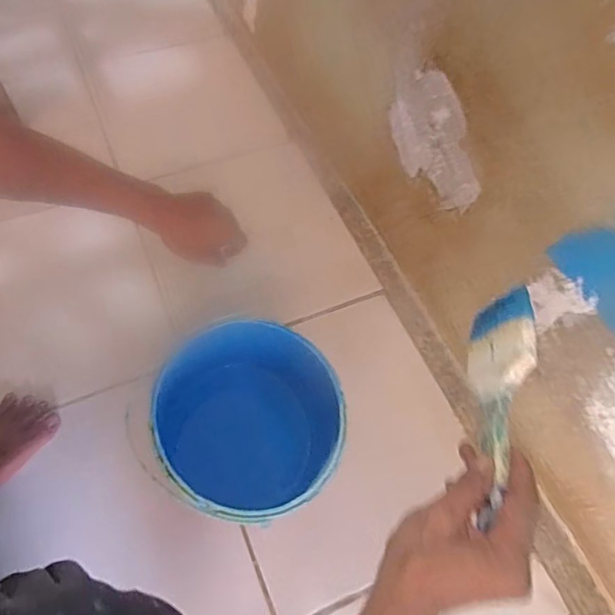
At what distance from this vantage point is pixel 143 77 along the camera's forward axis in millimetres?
847

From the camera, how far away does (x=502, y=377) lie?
0.437 metres

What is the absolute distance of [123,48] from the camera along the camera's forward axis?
844 mm

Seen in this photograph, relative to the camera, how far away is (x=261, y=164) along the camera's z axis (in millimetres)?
833

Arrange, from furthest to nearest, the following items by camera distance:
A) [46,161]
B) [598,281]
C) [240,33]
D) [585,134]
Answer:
[240,33] → [598,281] → [585,134] → [46,161]

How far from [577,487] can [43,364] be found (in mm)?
658

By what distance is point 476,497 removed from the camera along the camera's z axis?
1.293 ft

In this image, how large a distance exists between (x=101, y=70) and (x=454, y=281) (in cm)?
73.5

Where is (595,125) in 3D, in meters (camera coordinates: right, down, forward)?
(0.234, -0.155, 0.435)

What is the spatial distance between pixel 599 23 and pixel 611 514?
1.595 feet

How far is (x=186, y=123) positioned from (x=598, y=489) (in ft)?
2.602

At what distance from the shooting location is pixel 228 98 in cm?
85.9

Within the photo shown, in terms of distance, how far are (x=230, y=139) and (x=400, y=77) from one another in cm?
34.7

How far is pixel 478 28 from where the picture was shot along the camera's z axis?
495mm

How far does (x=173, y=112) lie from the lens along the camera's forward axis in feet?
2.783

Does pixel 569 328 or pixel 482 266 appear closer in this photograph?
pixel 569 328

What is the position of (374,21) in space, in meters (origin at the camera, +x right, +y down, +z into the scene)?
(0.087, -0.386, 0.635)

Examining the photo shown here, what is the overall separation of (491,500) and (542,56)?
37.5 centimetres

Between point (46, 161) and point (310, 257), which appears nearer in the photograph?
point (46, 161)

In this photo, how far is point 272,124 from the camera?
84.7cm

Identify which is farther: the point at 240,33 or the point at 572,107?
the point at 240,33

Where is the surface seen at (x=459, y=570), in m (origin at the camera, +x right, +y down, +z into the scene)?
(0.097, 0.174, 0.367)

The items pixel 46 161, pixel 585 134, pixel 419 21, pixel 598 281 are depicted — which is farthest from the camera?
pixel 419 21
